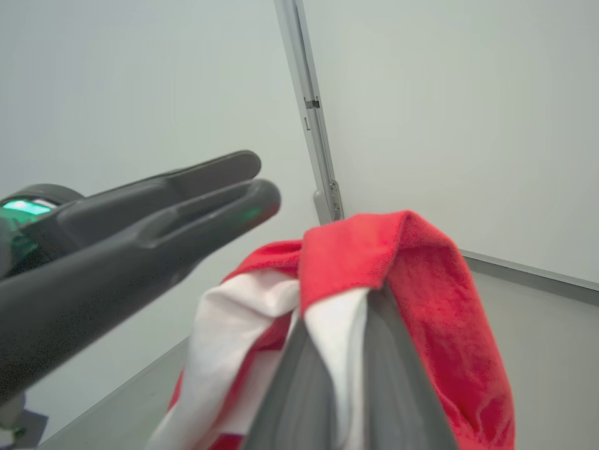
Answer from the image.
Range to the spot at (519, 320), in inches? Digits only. 25.9
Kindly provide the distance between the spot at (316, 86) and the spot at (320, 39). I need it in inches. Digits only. 5.1
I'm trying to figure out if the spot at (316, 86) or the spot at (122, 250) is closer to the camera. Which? spot at (122, 250)
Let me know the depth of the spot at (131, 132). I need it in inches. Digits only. 24.3
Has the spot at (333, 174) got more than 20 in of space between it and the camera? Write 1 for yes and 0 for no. 1
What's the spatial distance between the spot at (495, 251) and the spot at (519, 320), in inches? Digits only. 7.0
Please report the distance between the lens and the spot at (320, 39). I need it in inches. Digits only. 32.8
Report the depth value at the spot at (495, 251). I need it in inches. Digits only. 29.1
